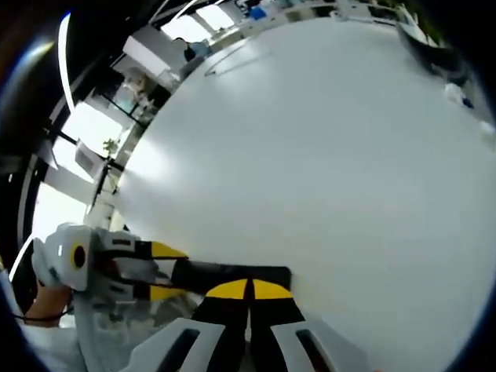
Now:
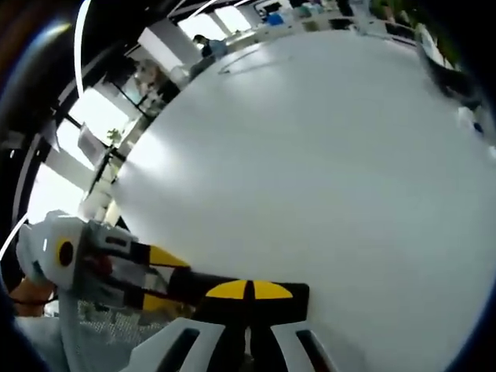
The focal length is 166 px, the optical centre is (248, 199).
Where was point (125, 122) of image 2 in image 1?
[120, 131]
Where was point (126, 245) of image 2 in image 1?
[131, 244]
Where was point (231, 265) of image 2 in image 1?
[226, 255]
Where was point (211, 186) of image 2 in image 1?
[204, 183]
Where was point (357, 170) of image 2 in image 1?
[339, 153]
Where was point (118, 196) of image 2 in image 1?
[120, 205]
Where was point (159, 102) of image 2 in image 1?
[151, 108]
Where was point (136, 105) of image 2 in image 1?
[129, 114]
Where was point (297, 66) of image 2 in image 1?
[279, 58]
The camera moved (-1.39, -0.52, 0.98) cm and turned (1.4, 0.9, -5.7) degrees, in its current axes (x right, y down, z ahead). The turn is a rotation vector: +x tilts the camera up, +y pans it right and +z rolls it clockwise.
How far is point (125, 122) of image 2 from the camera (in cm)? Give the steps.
Same point in image 1: (120, 131)
Lens distortion: too large to triangulate
Depth ≈ 234.8 cm
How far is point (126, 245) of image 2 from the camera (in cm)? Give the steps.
Same point in image 1: (131, 244)
Lens distortion: too large to triangulate
Depth ≈ 13.9 cm
